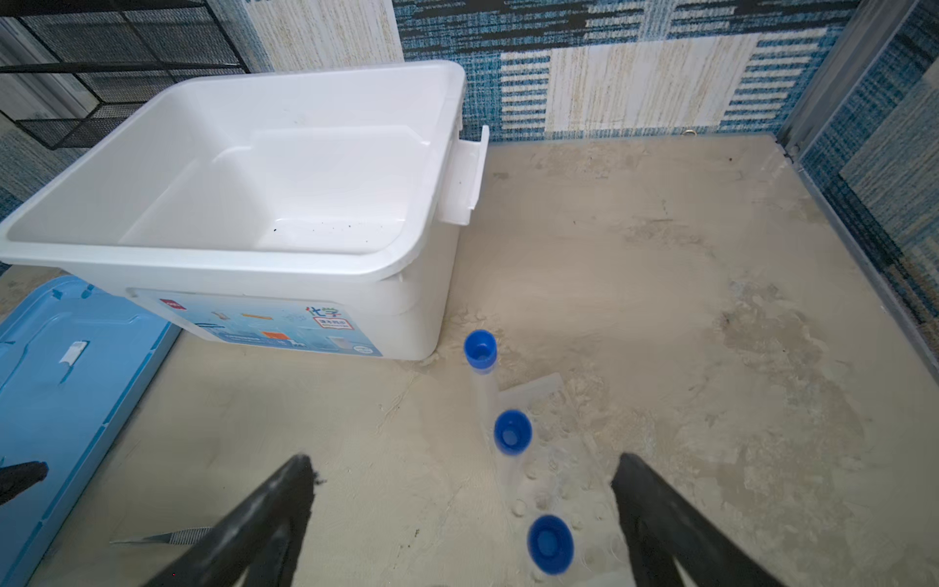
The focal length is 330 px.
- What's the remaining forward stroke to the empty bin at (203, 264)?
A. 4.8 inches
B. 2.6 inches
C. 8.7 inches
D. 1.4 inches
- A
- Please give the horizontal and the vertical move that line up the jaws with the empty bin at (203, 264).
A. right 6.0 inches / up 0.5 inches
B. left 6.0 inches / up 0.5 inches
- B
